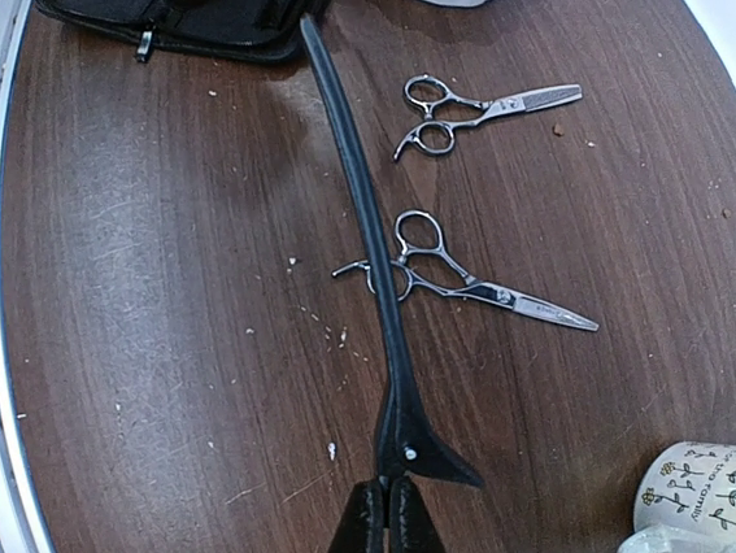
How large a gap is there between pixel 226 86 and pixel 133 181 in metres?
0.08

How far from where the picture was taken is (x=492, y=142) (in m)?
0.27

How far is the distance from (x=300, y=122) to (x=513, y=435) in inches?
8.90

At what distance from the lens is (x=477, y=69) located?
11.23 inches

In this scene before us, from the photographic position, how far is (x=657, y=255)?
0.918ft

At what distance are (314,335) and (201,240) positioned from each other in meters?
0.08

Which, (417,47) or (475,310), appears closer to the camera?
(475,310)

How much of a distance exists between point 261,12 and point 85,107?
0.445 ft

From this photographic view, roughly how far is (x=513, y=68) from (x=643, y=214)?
0.15m

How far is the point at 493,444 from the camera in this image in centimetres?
23.4

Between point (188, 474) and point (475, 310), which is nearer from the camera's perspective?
point (188, 474)

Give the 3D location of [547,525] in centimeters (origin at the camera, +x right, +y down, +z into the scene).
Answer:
(11.0, 15.5, 22.8)

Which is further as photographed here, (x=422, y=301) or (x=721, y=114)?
(x=721, y=114)

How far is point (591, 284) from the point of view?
0.27 metres

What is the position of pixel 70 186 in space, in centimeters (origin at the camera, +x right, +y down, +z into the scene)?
(-18.4, -5.4, 22.5)

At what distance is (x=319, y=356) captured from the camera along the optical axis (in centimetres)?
23.0

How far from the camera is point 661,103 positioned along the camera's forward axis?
31.7cm

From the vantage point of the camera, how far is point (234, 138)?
0.811 ft

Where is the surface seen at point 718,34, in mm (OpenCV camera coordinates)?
(431, -296, 362)

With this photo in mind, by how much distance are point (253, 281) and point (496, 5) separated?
289 millimetres

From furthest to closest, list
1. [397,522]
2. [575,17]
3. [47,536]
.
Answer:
1. [575,17]
2. [47,536]
3. [397,522]

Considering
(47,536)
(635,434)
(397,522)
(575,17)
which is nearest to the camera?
(397,522)

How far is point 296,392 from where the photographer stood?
0.737 feet
